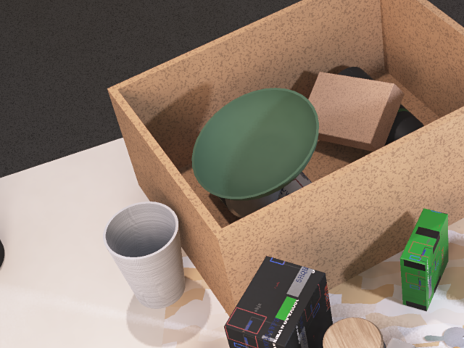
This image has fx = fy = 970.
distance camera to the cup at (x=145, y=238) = 1165mm
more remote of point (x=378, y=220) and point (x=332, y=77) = point (x=332, y=77)
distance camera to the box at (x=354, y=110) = 1231mm
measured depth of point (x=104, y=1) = 3108mm
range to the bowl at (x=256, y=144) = 1153mm
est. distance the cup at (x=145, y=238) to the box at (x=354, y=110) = 310mm
